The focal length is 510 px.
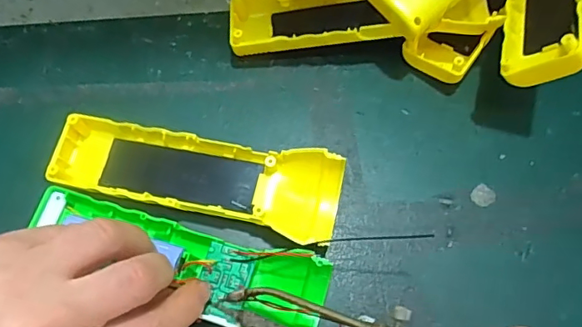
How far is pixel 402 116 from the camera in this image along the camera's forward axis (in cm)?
32.5

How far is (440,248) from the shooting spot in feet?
0.97

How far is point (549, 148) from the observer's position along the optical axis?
317mm

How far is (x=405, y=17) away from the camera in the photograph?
0.29 m

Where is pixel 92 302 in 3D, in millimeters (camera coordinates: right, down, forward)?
(-73, 51, 189)

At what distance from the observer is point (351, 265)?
0.966 feet

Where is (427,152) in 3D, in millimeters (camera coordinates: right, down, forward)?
(84, -7, 315)

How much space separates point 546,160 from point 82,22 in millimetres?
313

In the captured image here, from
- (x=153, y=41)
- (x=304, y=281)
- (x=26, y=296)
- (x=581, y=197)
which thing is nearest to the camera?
(x=26, y=296)

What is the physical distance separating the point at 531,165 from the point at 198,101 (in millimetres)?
211

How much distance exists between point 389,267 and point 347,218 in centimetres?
3.7

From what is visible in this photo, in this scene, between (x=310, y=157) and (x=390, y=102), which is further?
(x=390, y=102)

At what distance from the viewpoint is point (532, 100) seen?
12.96 inches

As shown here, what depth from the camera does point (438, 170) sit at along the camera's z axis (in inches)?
12.25

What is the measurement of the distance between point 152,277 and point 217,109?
0.14m

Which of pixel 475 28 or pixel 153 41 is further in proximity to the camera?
pixel 153 41

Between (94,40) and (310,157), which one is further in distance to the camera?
(94,40)

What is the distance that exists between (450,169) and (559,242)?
74mm

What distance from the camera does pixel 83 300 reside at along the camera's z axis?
0.616ft

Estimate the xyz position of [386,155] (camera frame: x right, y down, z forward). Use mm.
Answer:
(58, -5, 313)

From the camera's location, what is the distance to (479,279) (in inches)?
11.49

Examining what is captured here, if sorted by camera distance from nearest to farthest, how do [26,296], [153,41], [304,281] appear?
[26,296] < [304,281] < [153,41]

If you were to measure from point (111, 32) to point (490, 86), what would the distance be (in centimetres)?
25.2
